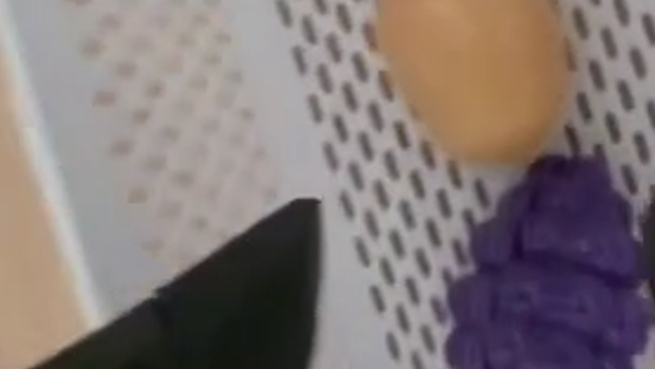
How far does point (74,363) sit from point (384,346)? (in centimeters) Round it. Somewhere around 16 centimeters.
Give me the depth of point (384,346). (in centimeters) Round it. Somewhere near 22 centimeters.
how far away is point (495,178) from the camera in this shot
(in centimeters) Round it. Roughly 20 centimeters.
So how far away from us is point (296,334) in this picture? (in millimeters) The camera is 94 millimeters from point (296,334).
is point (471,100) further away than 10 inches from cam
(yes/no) No
